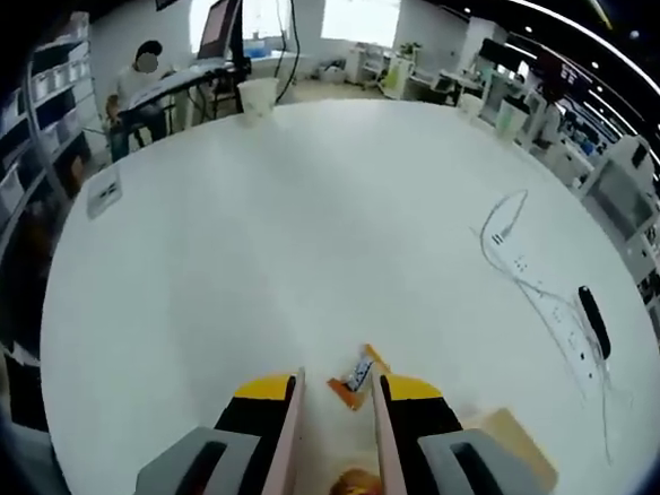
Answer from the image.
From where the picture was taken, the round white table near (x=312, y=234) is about 22.1 centimeters away.
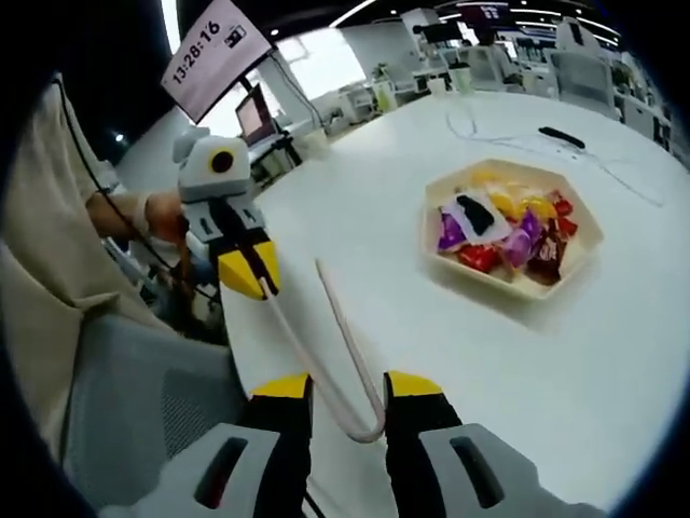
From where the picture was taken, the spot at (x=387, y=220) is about 30.5 centimeters away.
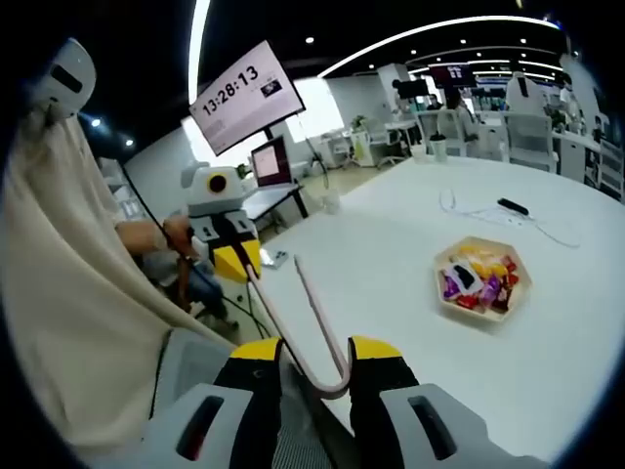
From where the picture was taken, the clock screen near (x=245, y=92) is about 65.4 centimeters away.
